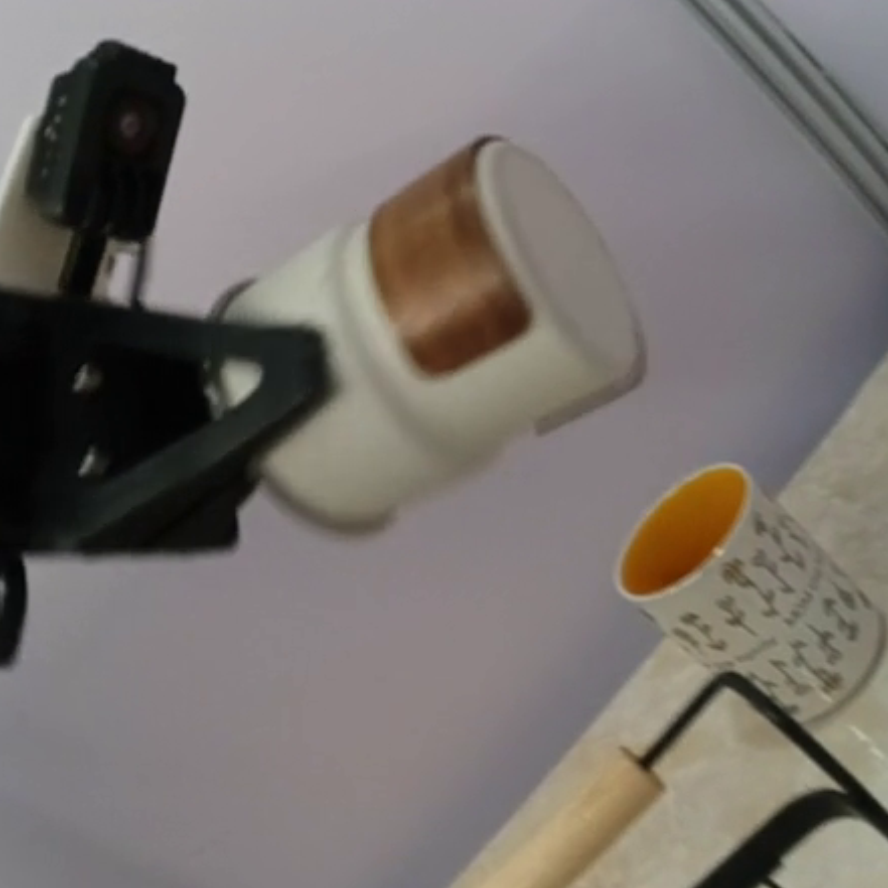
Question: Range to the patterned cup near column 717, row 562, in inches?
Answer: It's about 18.1 inches away.

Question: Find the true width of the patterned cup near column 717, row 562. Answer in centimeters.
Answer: My estimate is 8.0 centimeters.

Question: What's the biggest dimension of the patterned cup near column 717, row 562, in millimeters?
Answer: Looks like 142 millimeters.

